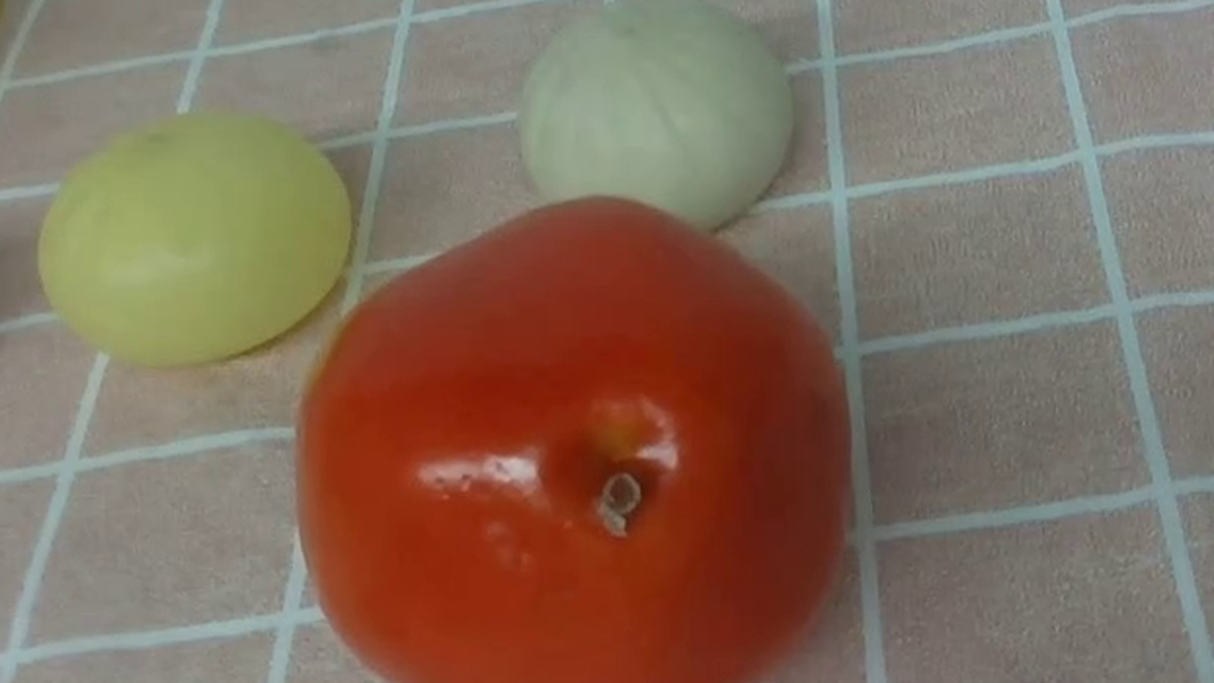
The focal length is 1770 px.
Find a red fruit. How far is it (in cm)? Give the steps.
Position in the image: (576, 467)
Edge pixels: (325, 606), (829, 354)
Span in pixels = √((829 - 325)² + (606 - 354)²) = 563 px
Actual span ≈ 7.7 cm
Distance from the camera = focal length · actual span / span in pixels = 1770 · 7.7 / 563 = 24.2 cm
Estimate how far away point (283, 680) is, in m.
0.288
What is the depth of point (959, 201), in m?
0.337
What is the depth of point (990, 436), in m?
0.297
